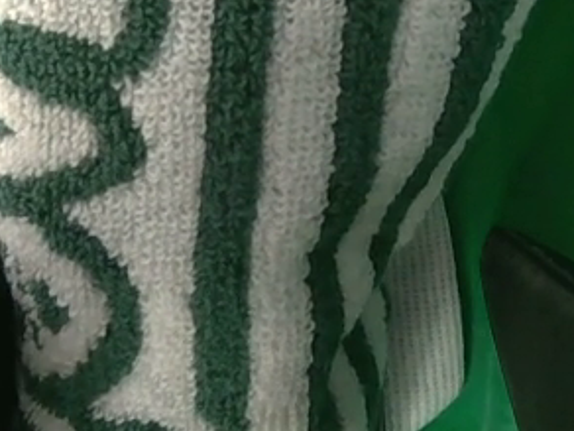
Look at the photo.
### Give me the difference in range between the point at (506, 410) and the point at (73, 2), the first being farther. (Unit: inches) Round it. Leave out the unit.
3

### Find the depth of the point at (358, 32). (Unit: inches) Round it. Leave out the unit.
4

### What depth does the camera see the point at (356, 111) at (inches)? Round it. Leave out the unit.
4

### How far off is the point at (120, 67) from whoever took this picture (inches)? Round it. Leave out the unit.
4

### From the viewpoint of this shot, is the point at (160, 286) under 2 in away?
no

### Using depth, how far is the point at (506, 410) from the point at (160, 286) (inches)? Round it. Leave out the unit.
4

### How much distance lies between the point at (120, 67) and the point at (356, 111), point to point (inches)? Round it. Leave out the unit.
1

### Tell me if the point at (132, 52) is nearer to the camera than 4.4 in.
yes

